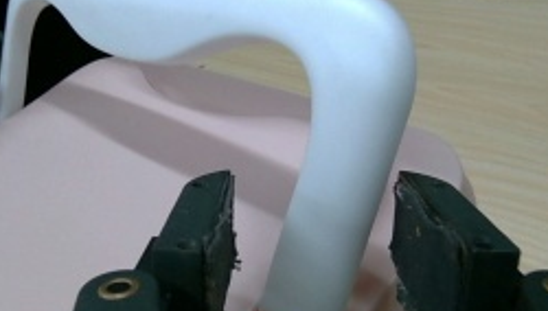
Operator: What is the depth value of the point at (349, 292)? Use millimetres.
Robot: approximately 100mm
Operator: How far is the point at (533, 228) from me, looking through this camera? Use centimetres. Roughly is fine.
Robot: approximately 28cm
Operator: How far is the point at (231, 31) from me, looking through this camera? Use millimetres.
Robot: approximately 120mm
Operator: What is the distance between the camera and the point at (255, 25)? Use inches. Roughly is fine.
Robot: approximately 4in
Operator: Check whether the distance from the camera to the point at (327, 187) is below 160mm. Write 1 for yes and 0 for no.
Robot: 1
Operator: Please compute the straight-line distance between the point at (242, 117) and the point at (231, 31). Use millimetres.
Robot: approximately 85mm
